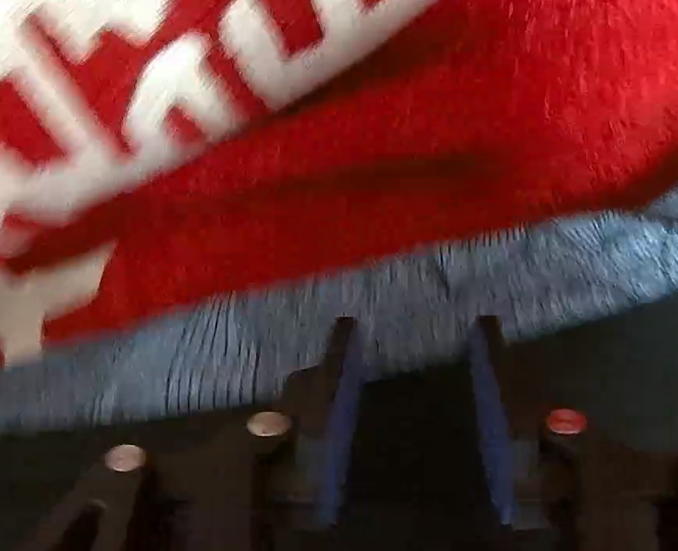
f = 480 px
How far back from the lens is point (480, 248) (cm)? -> 13.2
How far back from the lens is point (74, 442) (cm)? -> 15.6
How far back from the lens is point (445, 459) (cm)? -> 12.2
How far back from the lens is point (495, 260) (cm)? -> 13.0
How far back from the lens is point (98, 444) (cm)? -> 15.2
How far back from the lens is point (631, 462) (cm)? -> 6.4
